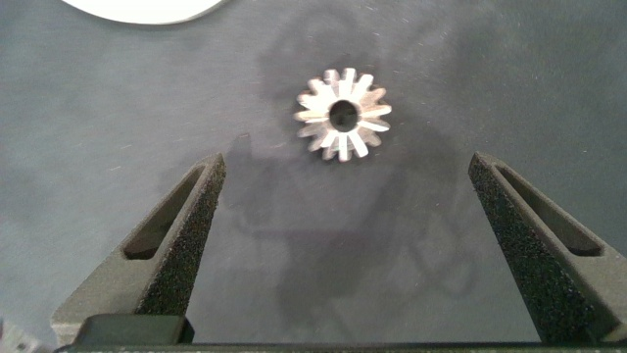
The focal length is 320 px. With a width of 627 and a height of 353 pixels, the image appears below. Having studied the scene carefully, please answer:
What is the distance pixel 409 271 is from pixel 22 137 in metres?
0.25

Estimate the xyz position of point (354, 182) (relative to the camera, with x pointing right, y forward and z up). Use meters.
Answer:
(0.021, 0.185, -0.003)

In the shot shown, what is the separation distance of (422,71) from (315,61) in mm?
55

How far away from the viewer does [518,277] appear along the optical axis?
0.10 meters

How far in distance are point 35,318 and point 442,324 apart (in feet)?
0.96

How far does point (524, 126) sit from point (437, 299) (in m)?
0.12

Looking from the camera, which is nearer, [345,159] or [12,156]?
[345,159]

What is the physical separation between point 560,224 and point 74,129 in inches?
9.16

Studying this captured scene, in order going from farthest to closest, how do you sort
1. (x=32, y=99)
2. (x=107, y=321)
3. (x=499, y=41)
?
(x=32, y=99) → (x=499, y=41) → (x=107, y=321)

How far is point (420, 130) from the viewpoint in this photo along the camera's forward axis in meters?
0.17

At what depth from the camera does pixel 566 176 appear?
0.580 feet

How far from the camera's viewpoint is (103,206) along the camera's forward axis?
198 mm

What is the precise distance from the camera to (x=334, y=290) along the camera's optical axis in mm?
211

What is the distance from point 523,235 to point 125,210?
20.9 cm

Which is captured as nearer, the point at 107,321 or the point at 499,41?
the point at 107,321

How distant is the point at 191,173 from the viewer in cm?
11.4

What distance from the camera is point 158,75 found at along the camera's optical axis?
6.70 inches

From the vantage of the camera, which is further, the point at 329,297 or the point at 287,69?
the point at 329,297

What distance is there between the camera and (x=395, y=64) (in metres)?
0.16

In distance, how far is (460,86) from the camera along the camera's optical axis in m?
0.16

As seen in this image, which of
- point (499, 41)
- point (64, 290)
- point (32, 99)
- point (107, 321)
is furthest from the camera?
point (64, 290)

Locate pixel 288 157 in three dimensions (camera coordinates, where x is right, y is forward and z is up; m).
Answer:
(-0.017, 0.182, 0.011)

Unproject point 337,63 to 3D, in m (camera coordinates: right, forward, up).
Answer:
(0.010, 0.163, 0.058)
